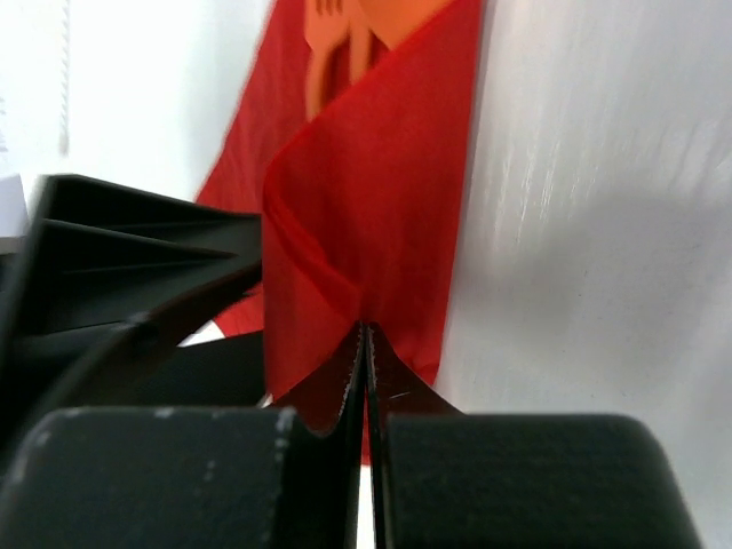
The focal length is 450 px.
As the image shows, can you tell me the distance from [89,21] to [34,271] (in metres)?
0.273

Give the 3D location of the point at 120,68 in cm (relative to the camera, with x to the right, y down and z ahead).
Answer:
(-15.8, -13.2, 27.8)

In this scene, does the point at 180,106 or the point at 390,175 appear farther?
the point at 180,106

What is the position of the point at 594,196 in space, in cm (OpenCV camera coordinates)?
(5.6, -2.0, 11.2)

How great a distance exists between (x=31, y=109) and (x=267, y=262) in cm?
42.9

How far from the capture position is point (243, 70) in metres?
0.196

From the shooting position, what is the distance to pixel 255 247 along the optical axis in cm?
15.0

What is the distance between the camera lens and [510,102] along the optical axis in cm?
12.0

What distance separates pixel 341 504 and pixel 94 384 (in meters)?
0.064

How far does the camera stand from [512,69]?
0.387 feet

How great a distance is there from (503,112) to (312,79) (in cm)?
7.0

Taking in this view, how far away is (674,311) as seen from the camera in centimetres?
10.6

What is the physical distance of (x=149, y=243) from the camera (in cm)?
13.1

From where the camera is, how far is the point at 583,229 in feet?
0.377

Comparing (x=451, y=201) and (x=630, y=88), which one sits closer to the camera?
(x=630, y=88)

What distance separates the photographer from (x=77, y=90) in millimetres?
338

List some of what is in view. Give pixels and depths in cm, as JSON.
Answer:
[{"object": "thin bright red paper napkin", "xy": [366, 216], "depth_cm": 14.7}]

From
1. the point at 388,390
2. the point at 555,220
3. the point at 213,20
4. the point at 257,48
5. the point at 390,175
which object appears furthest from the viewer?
the point at 213,20
